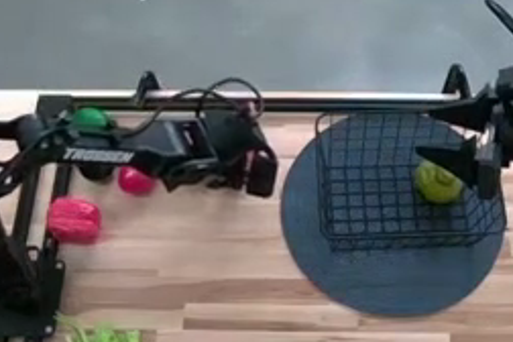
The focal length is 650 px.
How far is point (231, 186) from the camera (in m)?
1.048
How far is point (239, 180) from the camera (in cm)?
102.6
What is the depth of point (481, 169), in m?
0.686
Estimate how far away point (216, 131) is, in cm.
89.4
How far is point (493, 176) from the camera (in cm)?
68.5
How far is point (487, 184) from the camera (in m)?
0.694
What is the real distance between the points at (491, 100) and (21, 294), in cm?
69.2
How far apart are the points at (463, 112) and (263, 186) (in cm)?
33.8
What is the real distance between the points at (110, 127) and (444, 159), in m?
0.406
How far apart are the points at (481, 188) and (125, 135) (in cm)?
43.3
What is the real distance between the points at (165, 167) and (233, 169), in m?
0.182
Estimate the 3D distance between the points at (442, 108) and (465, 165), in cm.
10.2
